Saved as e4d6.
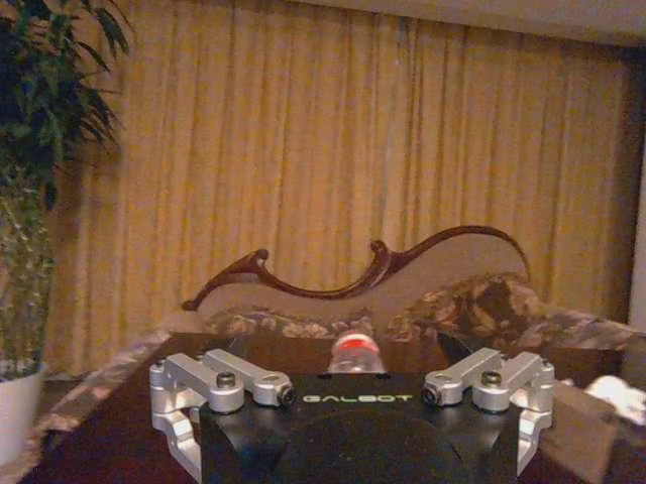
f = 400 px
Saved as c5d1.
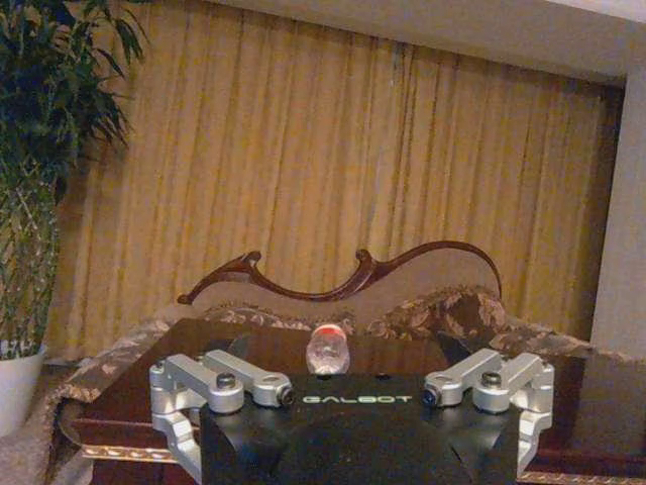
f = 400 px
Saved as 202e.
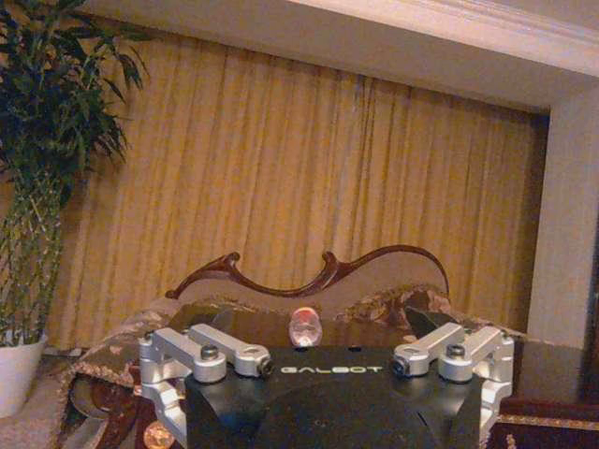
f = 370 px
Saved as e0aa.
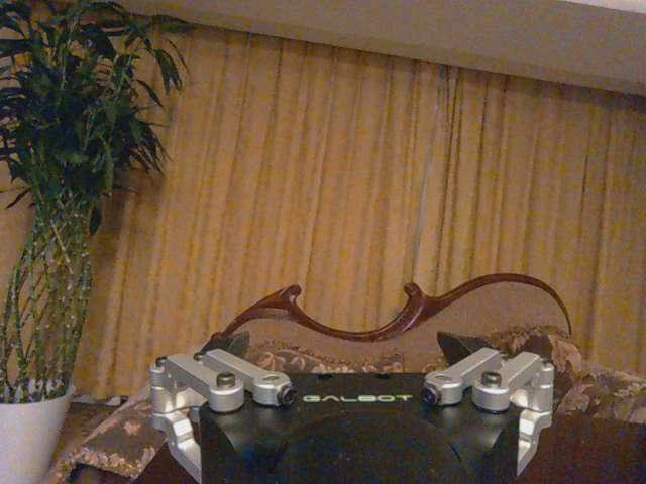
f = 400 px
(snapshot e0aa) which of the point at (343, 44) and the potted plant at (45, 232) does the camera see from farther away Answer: The point at (343, 44)
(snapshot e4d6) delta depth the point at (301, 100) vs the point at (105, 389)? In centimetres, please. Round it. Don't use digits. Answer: One hundred forty-three centimetres
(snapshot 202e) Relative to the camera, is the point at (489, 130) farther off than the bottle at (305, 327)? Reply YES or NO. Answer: YES
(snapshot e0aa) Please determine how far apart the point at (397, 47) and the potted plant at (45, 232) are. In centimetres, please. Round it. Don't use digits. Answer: Two hundred five centimetres
